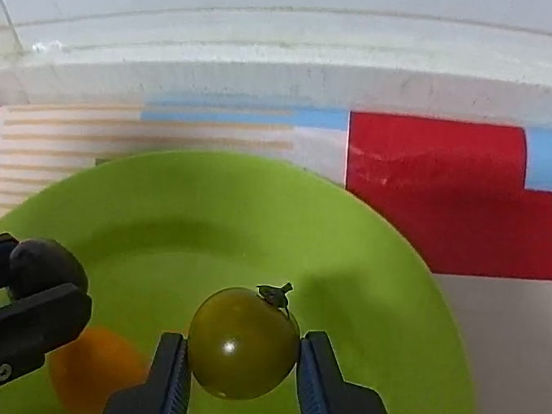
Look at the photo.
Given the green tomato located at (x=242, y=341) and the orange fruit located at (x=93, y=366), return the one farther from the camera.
I'd go with the orange fruit.
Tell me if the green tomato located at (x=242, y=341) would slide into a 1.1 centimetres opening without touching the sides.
No
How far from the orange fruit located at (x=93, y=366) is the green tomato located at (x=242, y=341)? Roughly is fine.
I get 7 centimetres.
